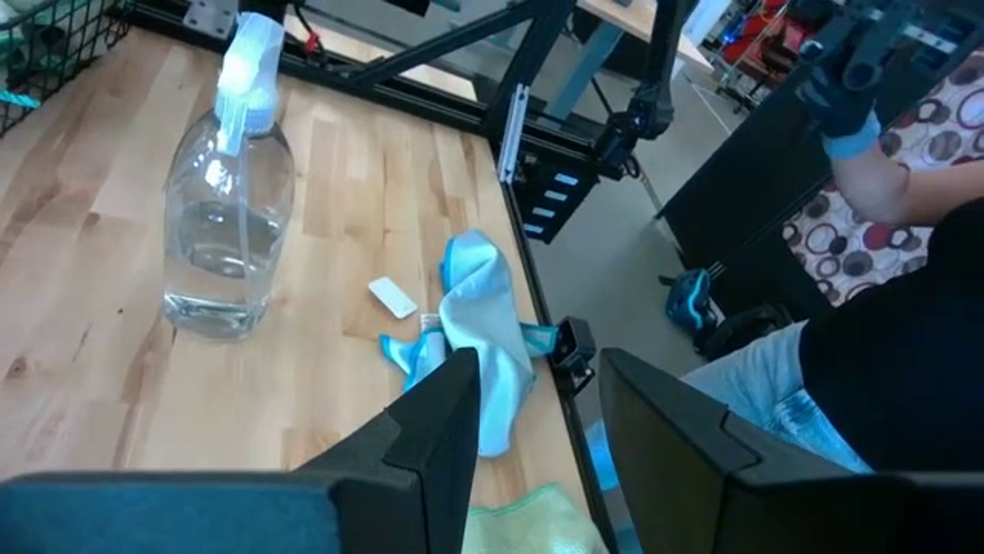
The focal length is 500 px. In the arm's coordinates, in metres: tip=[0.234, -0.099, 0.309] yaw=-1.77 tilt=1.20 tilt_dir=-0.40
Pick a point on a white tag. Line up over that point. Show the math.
White tag: at (394, 299)
Spot straight below the gripper: below the image
Error right in the image ≈ 0.024 m
Error up in the image ≈ 0.296 m
Image right, in the arm's axes = (cos(yaw), sin(yaw)) = (cos(-1.77), sin(-1.77)) = (-0.198, -0.980)
Image up, in the arm's axes = (-sin(yaw), cos(yaw)) = (0.980, -0.198)
Move = error right × image right + error up × image up = 0.024 × (-0.198, -0.980) + 0.296 × (0.980, -0.198) = (0.285, -0.082) m
Goal = tip + move = (0.234, -0.099) + (0.285, -0.082) = (0.519, -0.181) m
Length of the move = √(0.285² + (-0.082)²) = 0.297 m
Lined up before the move (within 0.02 m)? 0.297 ≥ 0.02, so no
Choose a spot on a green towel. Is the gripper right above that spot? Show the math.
Green towel: at (538, 525)
Spot straight below the gripper: below the image
Error right in the image ≈ 0.180 m
Error up in the image ≈ 0.093 m
Image right, in the arm's axes = (cos(yaw), sin(yaw)) = (cos(-1.77), sin(-1.77)) = (-0.198, -0.980)
Image up, in the arm's axes = (-sin(yaw), cos(yaw)) = (0.980, -0.198)
Move = error right × image right + error up × image up = 0.180 × (-0.198, -0.980) + 0.093 × (0.980, -0.198) = (0.056, -0.195) m
Goal = tip + move = (0.234, -0.099) + (0.056, -0.195) = (0.290, -0.294) m
Length of the move = √(0.056² + (-0.195)²) = 0.203 m
Lined up (within 0.02 m)? 0.203 ≥ 0.02, so no
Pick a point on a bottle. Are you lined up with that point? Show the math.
Bottle: at (231, 179)
Spot straight below the gripper: below the image
Error right in the image ≈ -0.120 m
Error up in the image ≈ 0.196 m
Image right, in the arm's axes = (cos(yaw), sin(yaw)) = (cos(-1.77), sin(-1.77)) = (-0.198, -0.980)
Image up, in the arm's axes = (-sin(yaw), cos(yaw)) = (0.980, -0.198)
Move = error right × image right + error up × image up = -0.120 × (-0.198, -0.980) + 0.196 × (0.980, -0.198) = (0.216, 0.079) m
Goal = tip + move = (0.234, -0.099) + (0.216, 0.079) = (0.450, -0.020) m
Length of the move = √(0.216² + 0.079²) = 0.230 m
Lined up (within 0.02 m)? 0.230 ≥ 0.02, so no
